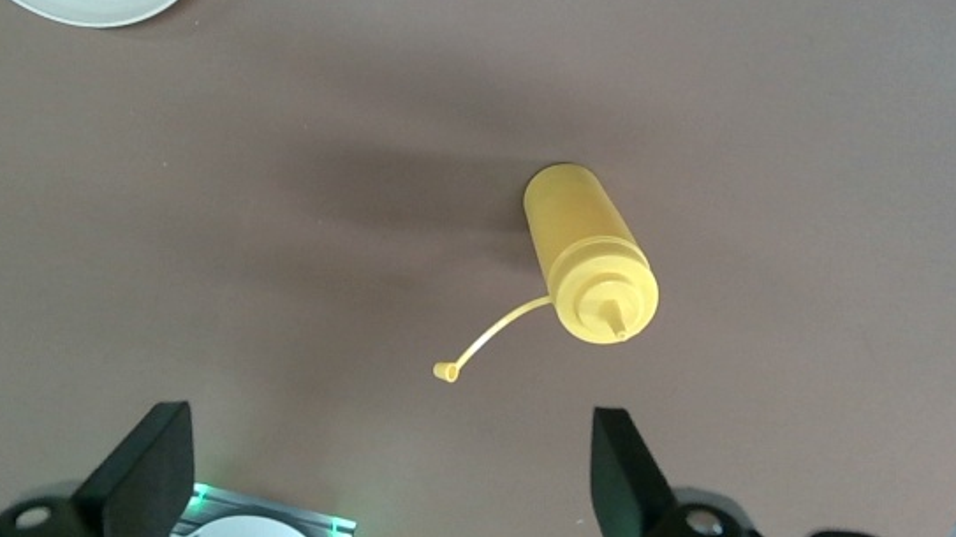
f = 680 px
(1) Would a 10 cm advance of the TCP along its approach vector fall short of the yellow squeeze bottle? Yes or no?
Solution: Yes
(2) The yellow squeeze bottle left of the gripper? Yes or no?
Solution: No
